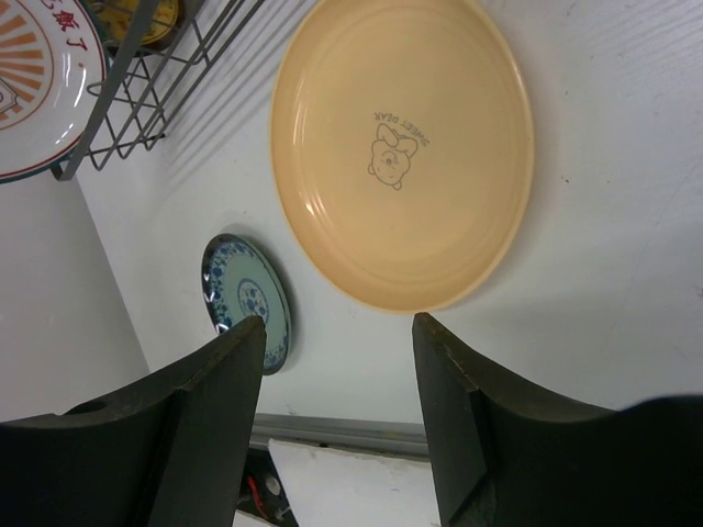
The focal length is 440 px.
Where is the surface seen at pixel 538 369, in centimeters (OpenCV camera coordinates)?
(11.0, 6.1, 25.7)

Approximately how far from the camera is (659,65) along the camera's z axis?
182 mm

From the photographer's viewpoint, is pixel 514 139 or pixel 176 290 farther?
pixel 176 290

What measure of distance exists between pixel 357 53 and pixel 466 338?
19.7 cm

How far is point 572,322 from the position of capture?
0.24m

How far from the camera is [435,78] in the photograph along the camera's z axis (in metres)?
0.25

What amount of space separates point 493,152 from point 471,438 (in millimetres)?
192

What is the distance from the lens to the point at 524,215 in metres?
0.24

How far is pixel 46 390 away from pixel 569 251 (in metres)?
0.83

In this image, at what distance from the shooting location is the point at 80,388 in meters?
0.75

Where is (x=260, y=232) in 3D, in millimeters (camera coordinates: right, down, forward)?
(-88, -33, 412)

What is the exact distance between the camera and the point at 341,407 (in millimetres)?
401

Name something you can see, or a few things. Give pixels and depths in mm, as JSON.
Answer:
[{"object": "yellow-tan plate", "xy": [401, 154], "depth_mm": 277}, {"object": "small teal patterned plate", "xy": [247, 302], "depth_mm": 458}]

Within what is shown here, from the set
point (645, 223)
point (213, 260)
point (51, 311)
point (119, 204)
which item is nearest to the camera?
point (645, 223)

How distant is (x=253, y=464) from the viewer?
1.825 ft

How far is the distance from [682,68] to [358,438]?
0.35 m

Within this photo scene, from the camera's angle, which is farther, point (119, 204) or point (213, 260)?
point (119, 204)

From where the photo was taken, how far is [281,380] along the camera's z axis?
1.512 feet
